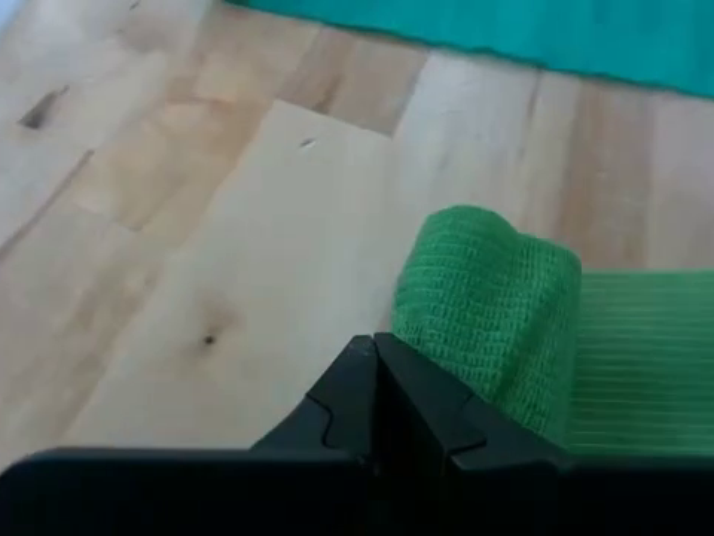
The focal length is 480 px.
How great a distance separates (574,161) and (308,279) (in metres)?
0.094

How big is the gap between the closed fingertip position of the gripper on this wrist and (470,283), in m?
0.029

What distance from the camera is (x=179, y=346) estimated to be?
0.385 ft

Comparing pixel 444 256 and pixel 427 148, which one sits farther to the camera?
pixel 427 148

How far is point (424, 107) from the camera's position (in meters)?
0.161

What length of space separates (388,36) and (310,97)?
0.042 m

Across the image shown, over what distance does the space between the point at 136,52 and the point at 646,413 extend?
0.605 ft

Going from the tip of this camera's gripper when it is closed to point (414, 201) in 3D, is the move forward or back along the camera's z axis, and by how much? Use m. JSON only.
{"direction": "forward", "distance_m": 0.034}

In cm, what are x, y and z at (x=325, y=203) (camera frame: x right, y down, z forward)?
(-1.0, -1.9, 14.0)

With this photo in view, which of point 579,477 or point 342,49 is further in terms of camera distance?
point 342,49

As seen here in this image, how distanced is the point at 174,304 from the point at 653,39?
195 mm

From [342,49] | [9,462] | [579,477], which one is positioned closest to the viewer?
[579,477]

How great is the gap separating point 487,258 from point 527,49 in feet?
0.339

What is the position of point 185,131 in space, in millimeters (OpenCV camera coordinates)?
(-53, -42, 146)

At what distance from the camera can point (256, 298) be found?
0.125 metres

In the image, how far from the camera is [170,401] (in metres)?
0.112

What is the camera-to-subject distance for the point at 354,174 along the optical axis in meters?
0.146

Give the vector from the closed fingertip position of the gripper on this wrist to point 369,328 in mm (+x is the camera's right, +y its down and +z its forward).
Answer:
(1, -4, 15)

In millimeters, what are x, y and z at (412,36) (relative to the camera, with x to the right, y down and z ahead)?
(20, -83, 175)

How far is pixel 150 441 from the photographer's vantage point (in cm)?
10.7

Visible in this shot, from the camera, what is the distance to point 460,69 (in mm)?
171

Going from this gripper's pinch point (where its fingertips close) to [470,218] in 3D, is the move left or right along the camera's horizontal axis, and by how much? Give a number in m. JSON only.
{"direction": "right", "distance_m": 0.025}

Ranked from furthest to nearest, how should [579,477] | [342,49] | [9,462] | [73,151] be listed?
[342,49] > [73,151] > [9,462] > [579,477]

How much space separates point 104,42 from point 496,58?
0.137 m

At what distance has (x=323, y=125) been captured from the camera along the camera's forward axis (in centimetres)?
15.3

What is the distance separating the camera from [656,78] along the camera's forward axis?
17.8 cm

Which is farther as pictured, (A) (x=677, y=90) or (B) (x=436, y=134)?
(A) (x=677, y=90)
